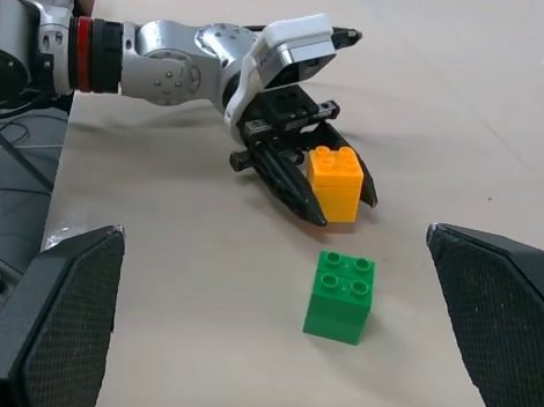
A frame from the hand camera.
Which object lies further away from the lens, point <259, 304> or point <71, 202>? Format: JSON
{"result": "point <71, 202>"}
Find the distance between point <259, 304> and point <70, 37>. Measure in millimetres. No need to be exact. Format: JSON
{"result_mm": 241}
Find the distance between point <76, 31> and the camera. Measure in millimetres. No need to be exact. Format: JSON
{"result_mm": 331}
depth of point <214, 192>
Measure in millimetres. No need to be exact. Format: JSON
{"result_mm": 337}
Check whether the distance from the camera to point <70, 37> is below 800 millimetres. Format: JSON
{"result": true}
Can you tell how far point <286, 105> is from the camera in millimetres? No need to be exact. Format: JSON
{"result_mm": 331}
